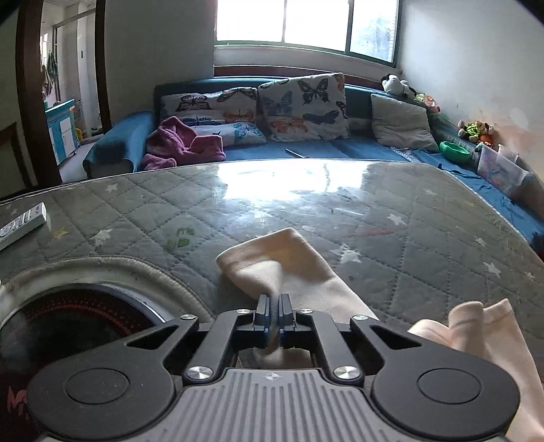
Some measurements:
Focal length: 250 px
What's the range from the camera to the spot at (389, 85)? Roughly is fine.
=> 1736 mm.
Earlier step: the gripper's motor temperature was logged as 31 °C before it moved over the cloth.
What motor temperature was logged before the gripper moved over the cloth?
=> 31 °C
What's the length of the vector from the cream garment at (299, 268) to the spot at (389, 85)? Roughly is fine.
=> 2275 mm.
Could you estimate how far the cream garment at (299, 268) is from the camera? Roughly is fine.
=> 200 mm.
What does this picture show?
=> A black gripper reaches over a grey speckled surface with crumpled cream cloths on it, with a blue sofa, cushions and a window in the background.
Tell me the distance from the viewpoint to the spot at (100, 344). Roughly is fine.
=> 142 mm.
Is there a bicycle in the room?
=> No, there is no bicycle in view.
